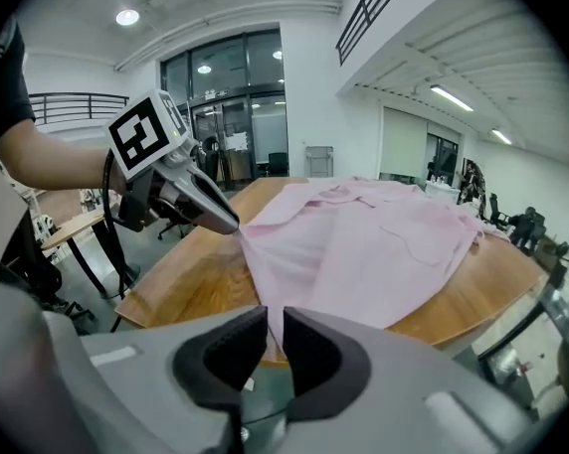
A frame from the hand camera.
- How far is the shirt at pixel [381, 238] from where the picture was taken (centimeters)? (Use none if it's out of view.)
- 25 cm.
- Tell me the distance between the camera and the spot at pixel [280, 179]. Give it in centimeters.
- 91 cm.
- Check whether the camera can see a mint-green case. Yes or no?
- No.
